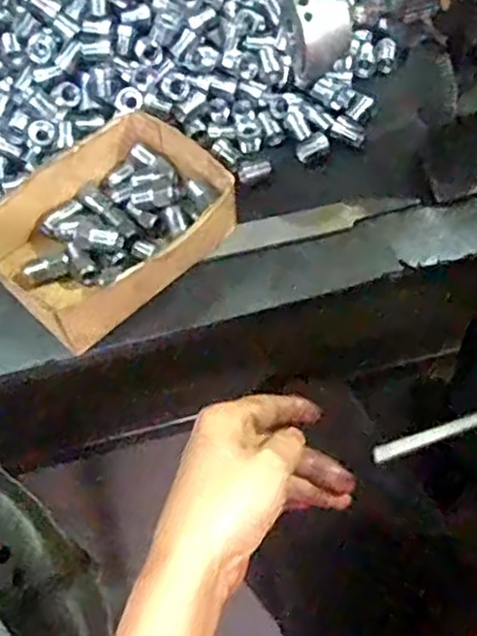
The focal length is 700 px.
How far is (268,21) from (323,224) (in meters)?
0.189

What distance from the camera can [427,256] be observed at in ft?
1.681

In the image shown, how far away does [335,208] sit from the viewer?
20.66 inches

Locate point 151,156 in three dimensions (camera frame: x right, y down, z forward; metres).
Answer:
(-0.066, -0.124, 0.526)

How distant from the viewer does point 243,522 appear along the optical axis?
0.330 meters

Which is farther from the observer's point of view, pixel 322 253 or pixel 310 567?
pixel 310 567

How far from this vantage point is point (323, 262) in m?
0.513

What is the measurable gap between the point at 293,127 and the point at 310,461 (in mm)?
282

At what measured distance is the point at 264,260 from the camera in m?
0.514

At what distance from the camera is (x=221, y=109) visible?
563mm

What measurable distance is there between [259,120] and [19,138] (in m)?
0.195

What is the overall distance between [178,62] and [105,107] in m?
0.070

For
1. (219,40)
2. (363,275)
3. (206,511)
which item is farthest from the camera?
(219,40)

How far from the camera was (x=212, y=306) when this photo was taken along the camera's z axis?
0.516 meters

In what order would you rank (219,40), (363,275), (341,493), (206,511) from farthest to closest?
(219,40) → (363,275) → (341,493) → (206,511)

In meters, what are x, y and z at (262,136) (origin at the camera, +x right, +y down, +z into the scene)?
(0.019, -0.149, 0.561)

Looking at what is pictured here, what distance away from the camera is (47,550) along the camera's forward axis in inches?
17.97

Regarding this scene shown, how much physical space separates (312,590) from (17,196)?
0.378 metres

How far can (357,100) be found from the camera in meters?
0.562

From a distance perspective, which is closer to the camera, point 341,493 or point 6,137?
point 341,493

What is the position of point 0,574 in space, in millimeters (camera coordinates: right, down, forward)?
(-159, 170, 475)

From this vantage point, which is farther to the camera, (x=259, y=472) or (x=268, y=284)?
(x=268, y=284)

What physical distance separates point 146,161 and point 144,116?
3.4 cm
